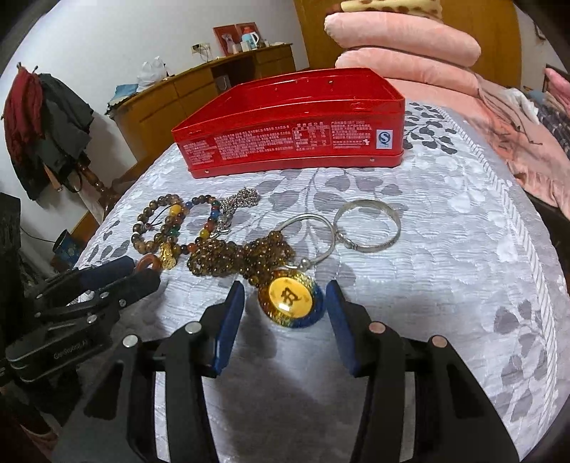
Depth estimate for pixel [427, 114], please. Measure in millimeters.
263 mm
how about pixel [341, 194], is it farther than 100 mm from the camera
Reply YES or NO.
YES
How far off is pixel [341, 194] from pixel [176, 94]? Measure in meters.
1.68 m
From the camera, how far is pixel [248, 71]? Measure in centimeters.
178 cm
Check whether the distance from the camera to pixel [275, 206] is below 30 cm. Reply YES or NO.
YES
